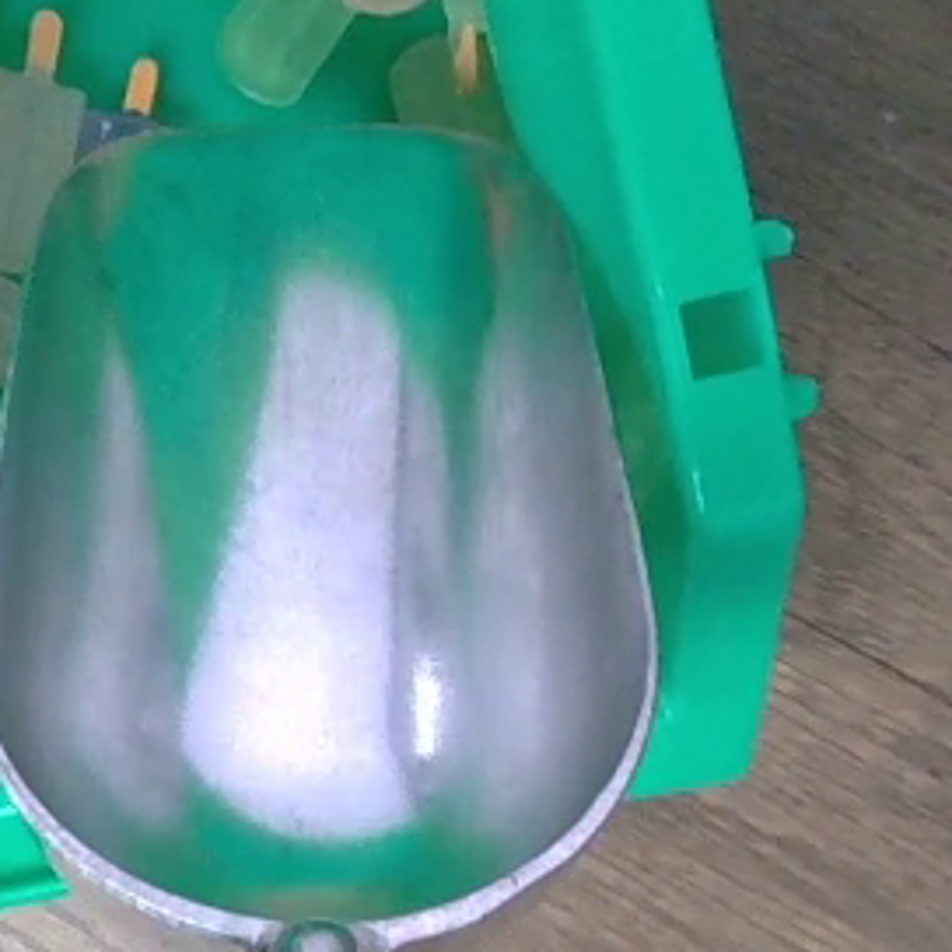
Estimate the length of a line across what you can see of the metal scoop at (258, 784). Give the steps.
Actual span ≈ 4.8 cm
Edges: (5, 784), (624, 784)
Apparent span = 624 − 5 = 619 px
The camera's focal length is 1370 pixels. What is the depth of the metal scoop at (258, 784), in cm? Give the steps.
Distance from the camera = focal length × actual span ÷ apparent span = 1370 × 4.8 ÷ 619 = 10.6 cm
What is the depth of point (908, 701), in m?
0.20
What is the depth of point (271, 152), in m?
0.12
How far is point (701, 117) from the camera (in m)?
0.12
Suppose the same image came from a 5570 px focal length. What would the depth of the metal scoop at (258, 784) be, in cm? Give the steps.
Distance from the camera = focal length × actual span ÷ apparent span = 5570 × 4.8 ÷ 619 = 43.2 cm
